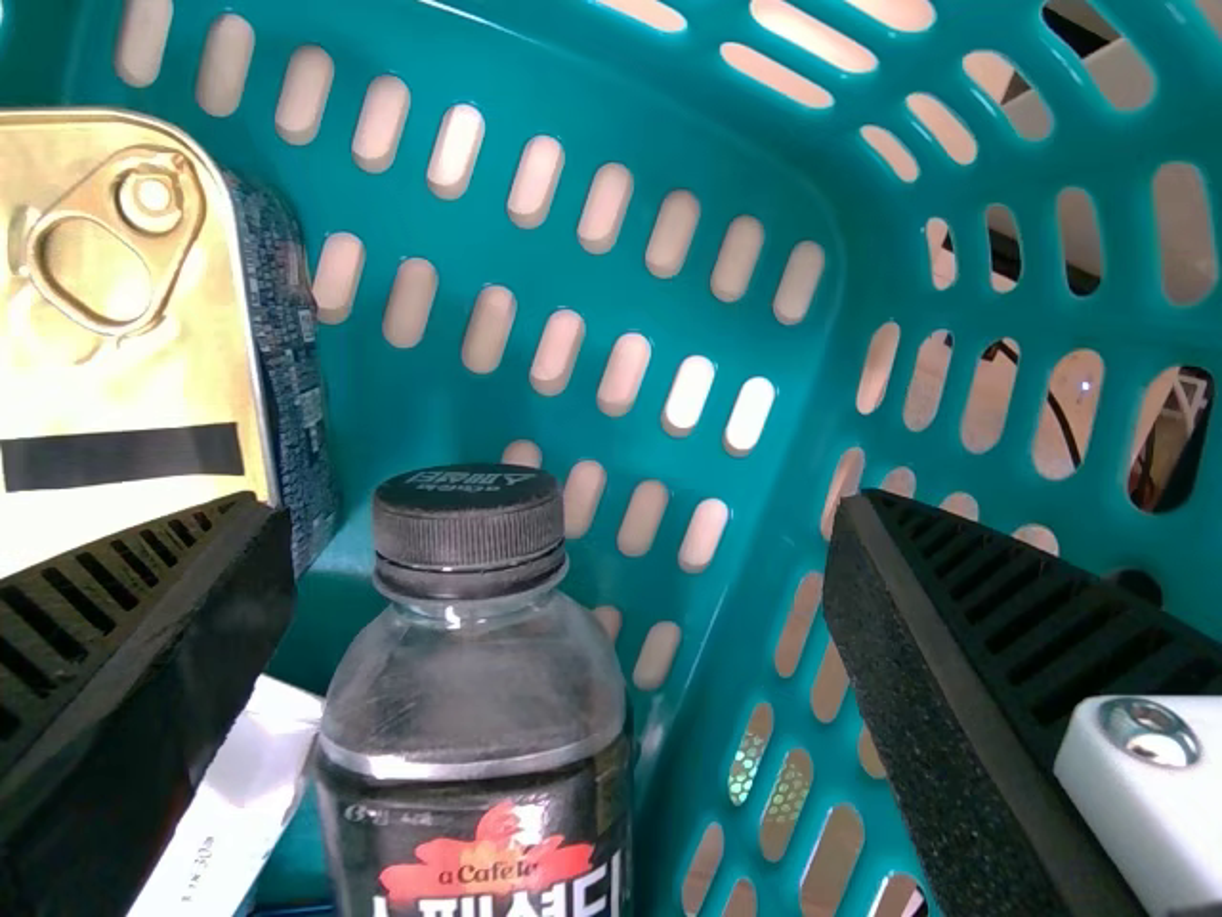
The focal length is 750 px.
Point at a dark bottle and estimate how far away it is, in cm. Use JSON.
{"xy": [478, 784], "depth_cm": 13.8}
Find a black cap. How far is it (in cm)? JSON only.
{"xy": [461, 530], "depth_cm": 14.1}
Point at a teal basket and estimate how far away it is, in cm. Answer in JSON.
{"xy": [760, 354], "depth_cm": 19.7}
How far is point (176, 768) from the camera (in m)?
0.084
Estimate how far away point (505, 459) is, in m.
0.193
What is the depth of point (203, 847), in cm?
15.4
